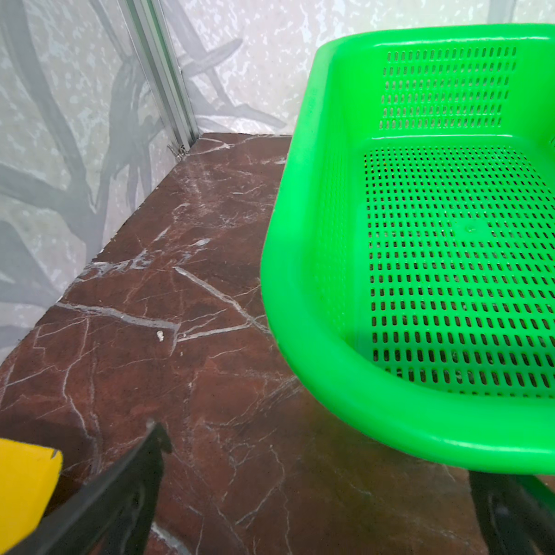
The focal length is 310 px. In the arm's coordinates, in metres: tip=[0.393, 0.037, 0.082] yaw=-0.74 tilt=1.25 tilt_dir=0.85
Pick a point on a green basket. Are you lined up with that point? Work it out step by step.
Green basket: pixel (512, 280)
Spot straight below the gripper: (322, 510)
Offset right in the picture: about 0.136 m
Offset up in the picture: about 0.121 m
Picture right, in the arm's axes = (cos(yaw), sin(yaw)) = (cos(-0.74), sin(-0.74)) = (0.738, -0.674)
Picture up, in the arm's axes = (-sin(yaw), cos(yaw)) = (0.674, 0.738)
Move = offset right * picture right + offset up * picture up = 0.136 * (0.738, -0.674) + 0.121 * (0.674, 0.738) = (0.182, -0.002) m
Goal = tip + move = (0.393, 0.037) + (0.182, -0.002) = (0.575, 0.035) m
Length of the move = sqrt(0.182^2 + (-0.002)^2) = 0.182 m
Lined up (within 0.02 m)? 0.182 >= 0.02, so no
